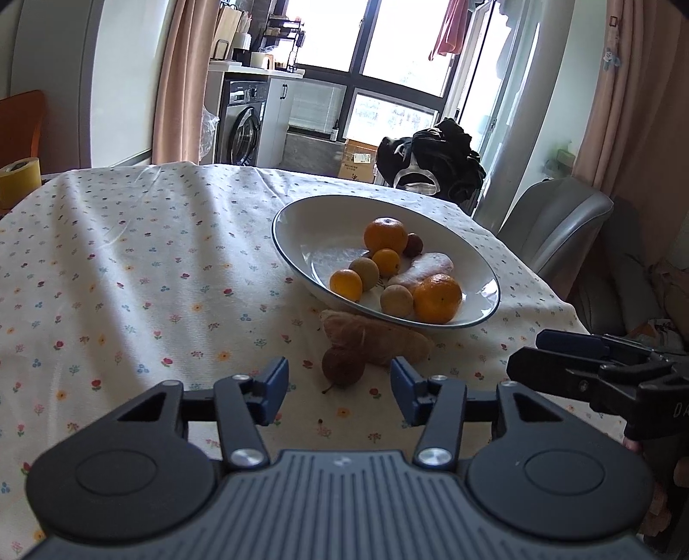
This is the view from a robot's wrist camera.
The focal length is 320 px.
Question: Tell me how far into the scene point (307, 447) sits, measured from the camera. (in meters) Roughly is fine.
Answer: Approximately 0.15 meters

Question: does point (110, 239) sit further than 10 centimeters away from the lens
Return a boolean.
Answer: True

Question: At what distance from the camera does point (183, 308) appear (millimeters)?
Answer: Approximately 211 millimeters

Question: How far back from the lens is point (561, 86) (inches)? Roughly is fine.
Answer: Approximately 34 inches

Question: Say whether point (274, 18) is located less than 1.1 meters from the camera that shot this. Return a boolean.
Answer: False

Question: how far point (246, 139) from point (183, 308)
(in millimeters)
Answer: Approximately 1865 millimeters

